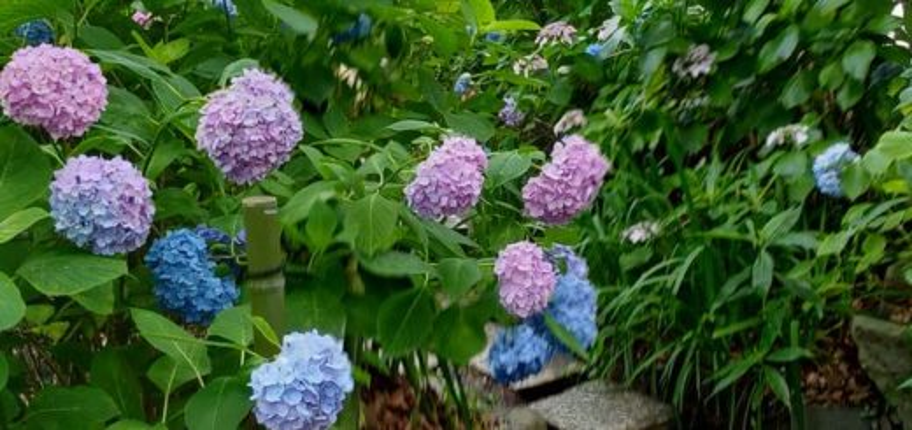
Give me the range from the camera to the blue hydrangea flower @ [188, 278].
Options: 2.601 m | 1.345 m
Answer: 2.601 m
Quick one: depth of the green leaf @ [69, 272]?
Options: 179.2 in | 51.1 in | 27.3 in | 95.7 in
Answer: 95.7 in
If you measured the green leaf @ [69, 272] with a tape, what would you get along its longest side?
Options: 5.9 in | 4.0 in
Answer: 5.9 in
